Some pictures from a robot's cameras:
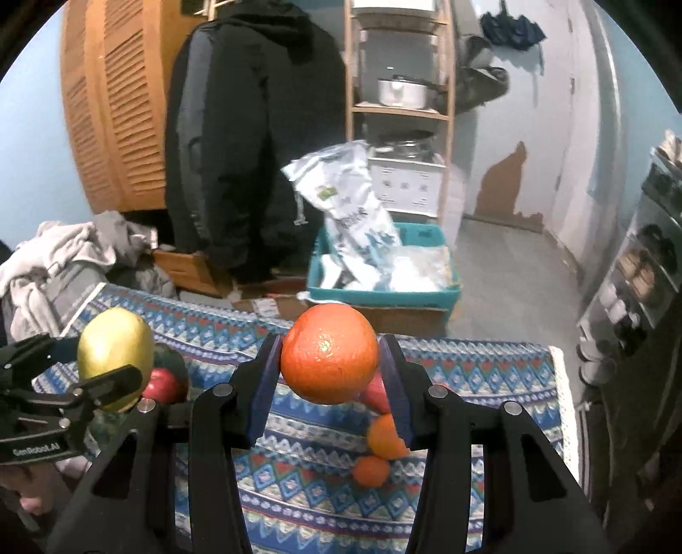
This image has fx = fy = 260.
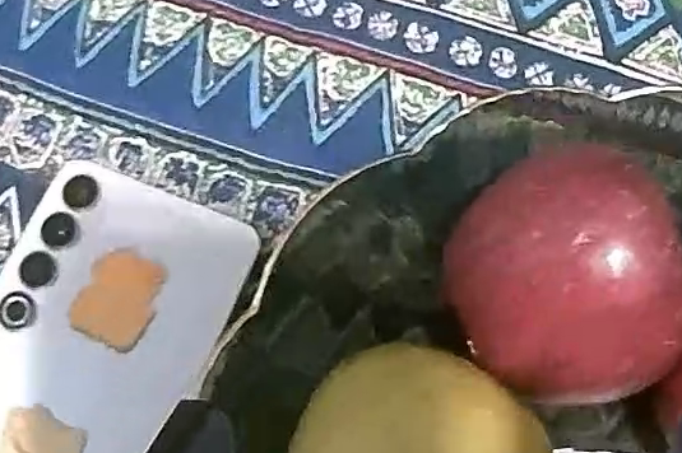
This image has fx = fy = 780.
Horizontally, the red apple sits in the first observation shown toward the left.
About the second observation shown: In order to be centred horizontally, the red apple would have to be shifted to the left.
